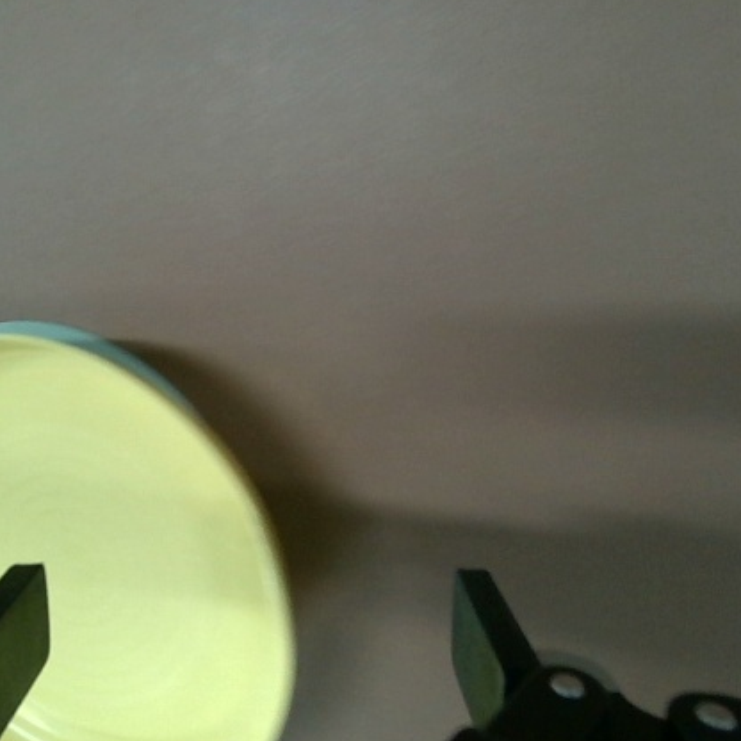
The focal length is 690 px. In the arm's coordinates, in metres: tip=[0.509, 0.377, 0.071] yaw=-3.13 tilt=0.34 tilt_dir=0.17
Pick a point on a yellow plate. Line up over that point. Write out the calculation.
Yellow plate: pixel (4, 449)
Where the gripper would land: (344, 473)
Error right in the picture ≈ -0.133 m
Error up in the picture ≈ -0.001 m
Picture right, in the arm's axes = (cos(yaw), sin(yaw)) = (cos(-3.13), sin(-3.13)) = (-1.000, -0.012)
Picture up, in the arm's axes = (-sin(yaw), cos(yaw)) = (0.012, -1.000)
Move = error right × picture right + error up × picture up = -0.133 × (-1.000, -0.012) + (-0.001) × (0.012, -1.000) = (0.133, 0.003) m
New position = tip + move = (0.509, 0.377) + (0.133, 0.003) = (0.642, 0.380) m
Distance to move = √(0.133² + 0.003²) = 0.133 m
Already lined up (within 0.02 m)? 0.133 ≥ 0.02, so no
